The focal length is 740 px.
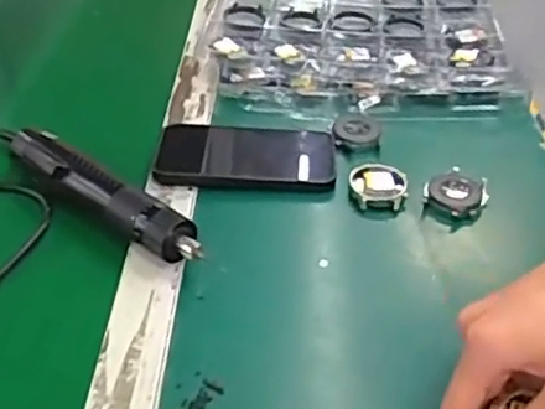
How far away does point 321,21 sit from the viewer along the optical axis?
2.567ft

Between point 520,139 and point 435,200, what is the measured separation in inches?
5.86

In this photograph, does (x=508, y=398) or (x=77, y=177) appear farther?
(x=77, y=177)

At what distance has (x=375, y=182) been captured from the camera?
0.595 meters

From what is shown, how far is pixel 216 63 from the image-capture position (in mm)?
707

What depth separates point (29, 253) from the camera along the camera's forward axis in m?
0.540

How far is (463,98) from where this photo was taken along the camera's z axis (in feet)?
2.248

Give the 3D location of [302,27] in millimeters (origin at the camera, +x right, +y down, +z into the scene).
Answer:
(32, -187, 771)

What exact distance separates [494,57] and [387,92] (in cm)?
11.8

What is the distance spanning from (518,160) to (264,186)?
0.234 m

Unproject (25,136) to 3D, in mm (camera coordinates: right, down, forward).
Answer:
(-204, -57, 615)

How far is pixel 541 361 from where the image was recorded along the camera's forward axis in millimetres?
376

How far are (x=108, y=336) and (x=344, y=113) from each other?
308 mm

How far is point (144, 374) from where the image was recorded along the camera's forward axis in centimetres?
45.5

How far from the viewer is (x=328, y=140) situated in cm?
63.6

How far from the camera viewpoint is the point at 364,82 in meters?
0.685

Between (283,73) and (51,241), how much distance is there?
27.1cm

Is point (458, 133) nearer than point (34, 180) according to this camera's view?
No

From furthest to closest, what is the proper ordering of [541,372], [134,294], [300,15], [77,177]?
[300,15] → [77,177] → [134,294] → [541,372]

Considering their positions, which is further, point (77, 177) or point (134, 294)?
point (77, 177)

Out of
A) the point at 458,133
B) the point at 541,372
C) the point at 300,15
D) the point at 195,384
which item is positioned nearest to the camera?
the point at 541,372

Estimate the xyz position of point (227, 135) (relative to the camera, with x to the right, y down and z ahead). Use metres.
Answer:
(-0.039, -0.060, 0.638)

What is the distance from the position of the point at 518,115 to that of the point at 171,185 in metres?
0.327
